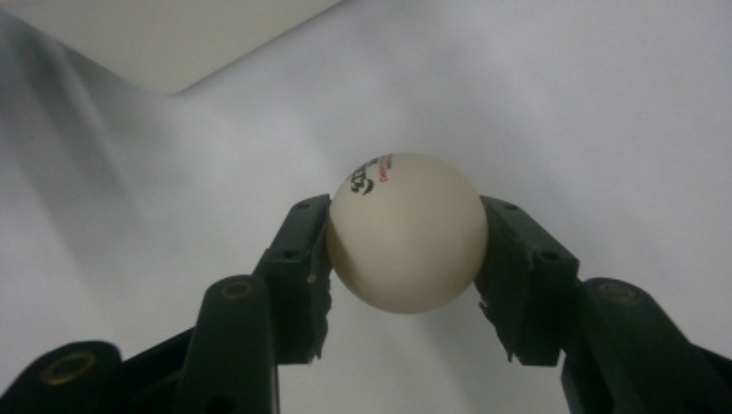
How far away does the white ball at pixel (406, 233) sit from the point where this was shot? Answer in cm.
about 6.9 centimeters
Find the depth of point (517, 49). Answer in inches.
about 8.0 inches
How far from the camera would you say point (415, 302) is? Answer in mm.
about 73 millimeters
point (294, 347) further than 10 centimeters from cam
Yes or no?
no
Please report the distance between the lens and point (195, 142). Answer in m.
about 0.198 meters
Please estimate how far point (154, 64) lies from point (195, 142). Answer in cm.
about 4.5 centimeters
